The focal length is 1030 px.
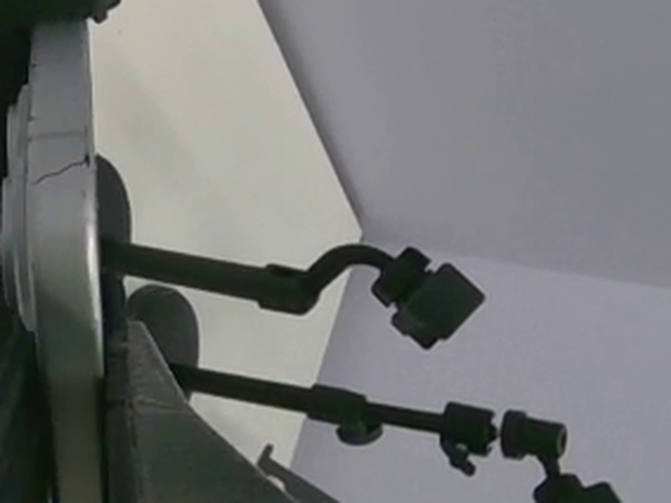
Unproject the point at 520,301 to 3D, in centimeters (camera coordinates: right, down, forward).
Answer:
(17.1, 4.7, 104.8)

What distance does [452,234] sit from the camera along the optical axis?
104.9 centimetres

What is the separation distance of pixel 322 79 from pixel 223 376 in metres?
0.306

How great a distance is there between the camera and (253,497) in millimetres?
83

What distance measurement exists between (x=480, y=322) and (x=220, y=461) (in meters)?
0.967

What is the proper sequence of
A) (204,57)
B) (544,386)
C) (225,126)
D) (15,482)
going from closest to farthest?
(15,482) < (204,57) < (225,126) < (544,386)

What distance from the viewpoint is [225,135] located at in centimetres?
73.5

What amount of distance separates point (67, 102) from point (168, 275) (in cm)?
42.1

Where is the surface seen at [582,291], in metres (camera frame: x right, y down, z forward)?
(0.225, 0.037, 1.040)

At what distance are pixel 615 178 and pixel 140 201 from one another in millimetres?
418

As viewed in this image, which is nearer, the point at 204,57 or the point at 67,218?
the point at 67,218

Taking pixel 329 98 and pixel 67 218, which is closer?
pixel 67 218

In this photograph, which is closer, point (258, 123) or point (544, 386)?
point (258, 123)

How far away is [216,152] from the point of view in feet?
2.385

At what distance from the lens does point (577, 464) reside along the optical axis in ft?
3.185

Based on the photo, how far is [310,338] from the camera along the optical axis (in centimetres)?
96.8

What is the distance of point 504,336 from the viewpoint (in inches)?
40.72

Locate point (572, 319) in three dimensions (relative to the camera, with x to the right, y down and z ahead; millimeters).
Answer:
(214, 63, 1030)

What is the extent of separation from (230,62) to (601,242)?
0.419 metres

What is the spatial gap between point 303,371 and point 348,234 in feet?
0.483

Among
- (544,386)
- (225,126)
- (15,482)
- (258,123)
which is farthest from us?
(544,386)

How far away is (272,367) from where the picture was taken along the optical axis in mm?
892

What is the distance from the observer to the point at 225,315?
78.4 cm
